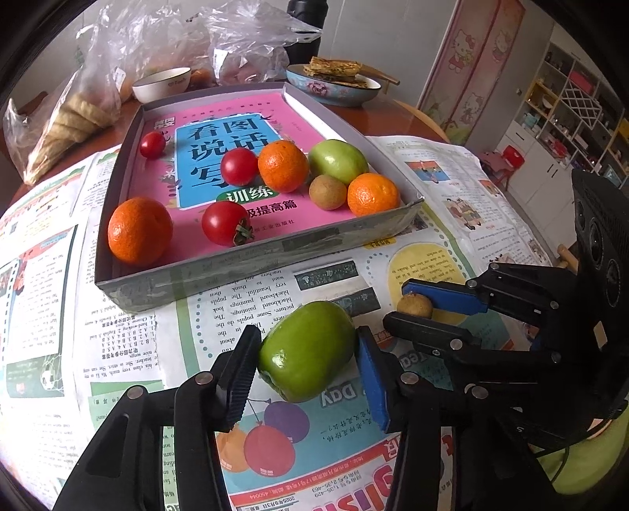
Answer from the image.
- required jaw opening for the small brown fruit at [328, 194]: 0.028m
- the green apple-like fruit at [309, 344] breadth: 0.034m
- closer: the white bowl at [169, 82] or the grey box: the grey box
